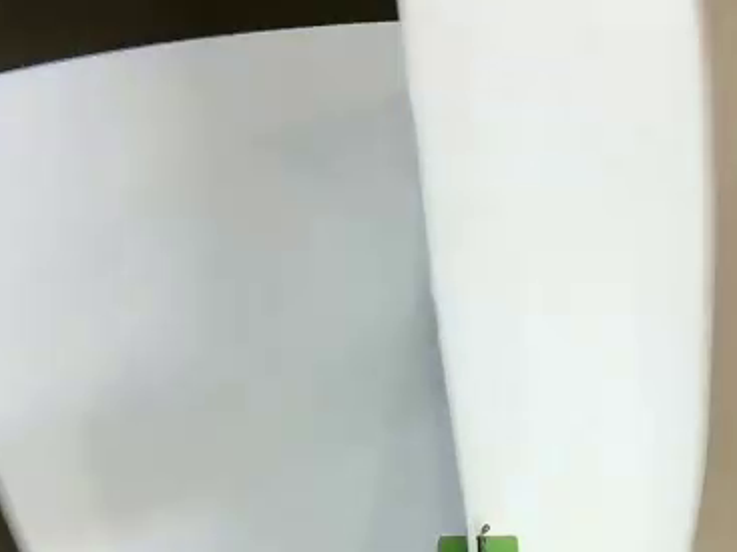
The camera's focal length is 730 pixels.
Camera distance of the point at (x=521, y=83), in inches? Approximately 8.0 inches.
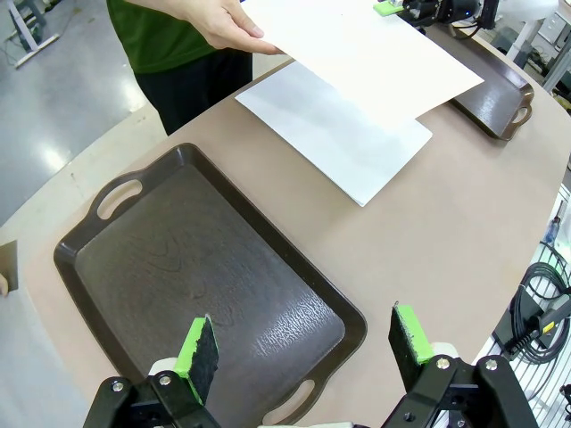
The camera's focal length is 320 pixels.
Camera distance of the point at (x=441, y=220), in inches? Approximately 18.7 inches.
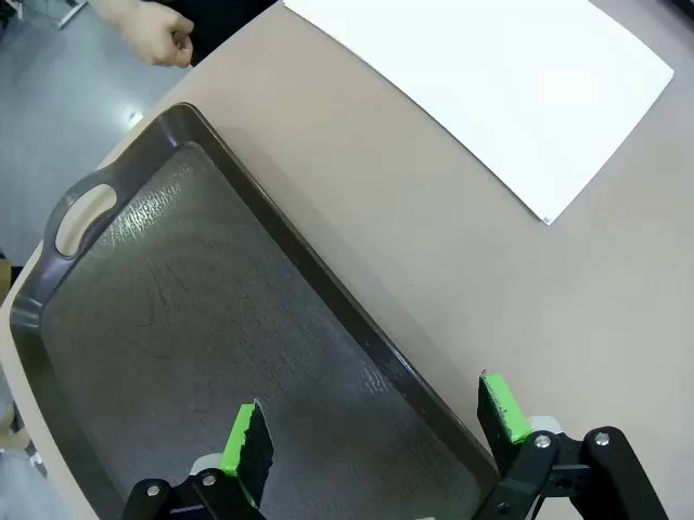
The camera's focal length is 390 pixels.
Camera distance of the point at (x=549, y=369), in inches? Approximately 8.5 inches.
